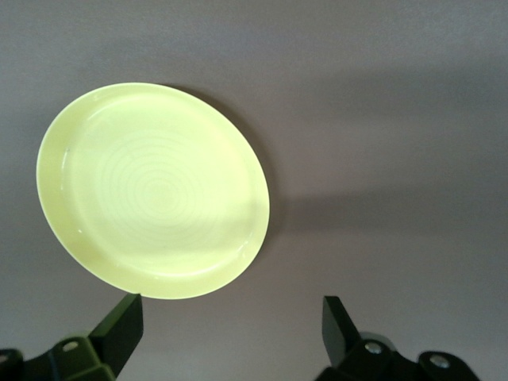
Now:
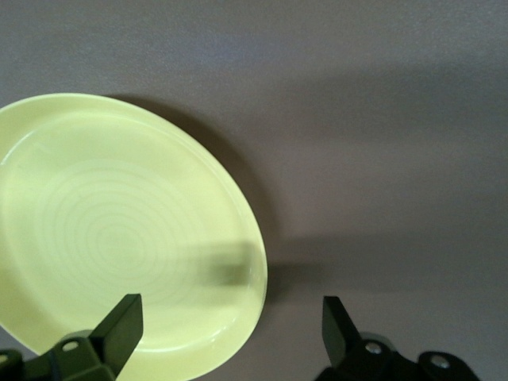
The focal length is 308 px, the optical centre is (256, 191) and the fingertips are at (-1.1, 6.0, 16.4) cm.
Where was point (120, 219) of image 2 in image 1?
[161, 174]
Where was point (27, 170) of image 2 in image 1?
[93, 137]
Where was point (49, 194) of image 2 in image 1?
[108, 155]
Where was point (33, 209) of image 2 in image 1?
[95, 167]
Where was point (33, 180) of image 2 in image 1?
[97, 145]
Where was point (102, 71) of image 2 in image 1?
[155, 66]
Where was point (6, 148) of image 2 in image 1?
[79, 123]
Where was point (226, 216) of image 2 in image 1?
[243, 177]
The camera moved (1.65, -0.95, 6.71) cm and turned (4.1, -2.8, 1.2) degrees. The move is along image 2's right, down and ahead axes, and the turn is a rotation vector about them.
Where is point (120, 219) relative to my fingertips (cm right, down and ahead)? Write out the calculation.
In image 1: (161, 174)
Lens distortion: small
Corrected for the turn = (161, 174) rotated by (-4.1, 2.8, -1.2) degrees = (177, 198)
Parallax in x = 177 - 120 = 57 px
Pixels from centre = 177 - 256 = -79 px
Depth = (focal length · move right - pixels from centre · move ahead) / parallax = (308 · 1.65 - (-79) · 6.71) / 57 = (508.2 - (-530.09)) / 57 = 1038.29 / 57 = 18.2 cm
Right of the camera = (x - centre x) · depth / focal length = (120 - 256) · 18.2 / 308 = -8.0 cm
Down from the camera = (y - centre y) · depth / focal length = (219 - 191) · 18.2 / 308 = 1.7 cm
Offset = (right, down, depth) - fingertips = (-8.0, 1.7, 18.2) - (-1.1, 6.0, 16.4) = (-6.9, -4.3, 1.8) cm
Would closing now pinch that exact spot? no
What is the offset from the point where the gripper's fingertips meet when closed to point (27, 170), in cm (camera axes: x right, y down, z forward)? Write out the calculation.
In image 1: (93, 137)
Lens distortion: small
Corrected for the turn = (93, 137) rotated by (-4.1, 2.8, -1.2) degrees = (112, 164)
Parallax in x = 112 - 27 = 85 px
Pixels from centre = 112 - 256 = -144 px
Depth = (focal length · move right - pixels from centre · move ahead) / parallax = (308 · 1.65 - (-144) · 6.71) / 85 = (508.2 - (-966.24)) / 85 = 1474.44 / 85 = 17.3 cm
Right of the camera = (x - centre x) · depth / focal length = (27 - 256) · 17.3 / 308 = -12.9 cm
Down from the camera = (y - centre y) · depth / focal length = (170 - 191) · 17.3 / 308 = -1.2 cm
Offset = (right, down, depth) - fingertips = (-12.9, -1.2, 17.3) - (-1.1, 6.0, 16.4) = (-11.8, -7.2, 0.9) cm
Would closing now pinch that exact spot? no
